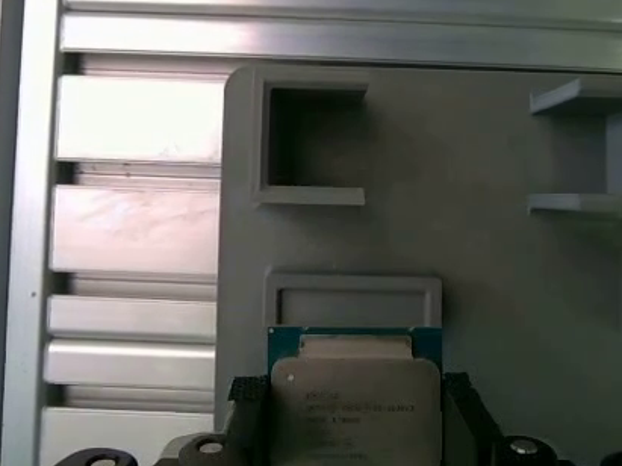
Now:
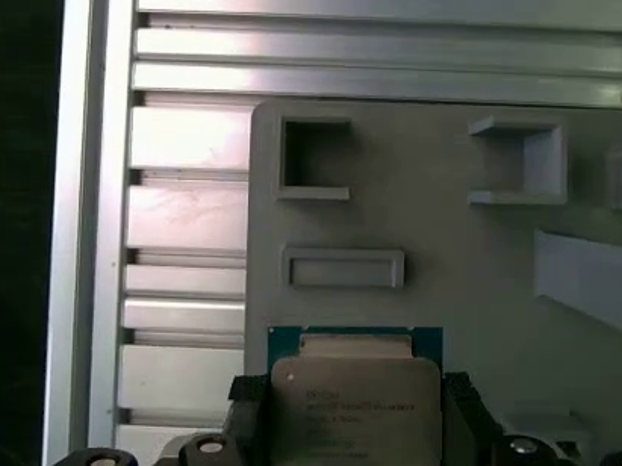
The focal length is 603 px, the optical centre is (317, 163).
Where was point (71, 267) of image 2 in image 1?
out of view
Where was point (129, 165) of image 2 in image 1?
[56, 156]
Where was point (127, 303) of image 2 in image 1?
[52, 348]
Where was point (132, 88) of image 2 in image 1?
[60, 49]
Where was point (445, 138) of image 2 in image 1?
[497, 118]
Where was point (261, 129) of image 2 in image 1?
[238, 102]
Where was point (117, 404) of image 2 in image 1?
out of view
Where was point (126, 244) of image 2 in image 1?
[51, 266]
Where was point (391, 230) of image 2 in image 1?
[421, 248]
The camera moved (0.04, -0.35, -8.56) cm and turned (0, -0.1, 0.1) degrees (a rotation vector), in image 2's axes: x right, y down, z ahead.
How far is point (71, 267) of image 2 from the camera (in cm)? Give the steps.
In image 1: out of view, so can't triangulate
Estimated depth ≈ 30.0 cm
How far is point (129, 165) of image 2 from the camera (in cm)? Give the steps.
In image 1: (56, 156)
Lens distortion: small
Without the rotation = (56, 156) rotated by (0, 0.1, -0.1) degrees = (57, 156)
Parallax in x = 57 - 129 = -72 px
Pixels from centre = 57 - 317 = -260 px
Depth = (focal length · move right - pixels from centre · move ahead) / parallax = (603 · 0.04 - (-260) · (-8.56)) / (-72) = (24.12 - 2225.6) / (-72) = -2201.48 / (-72) = 30.6 cm
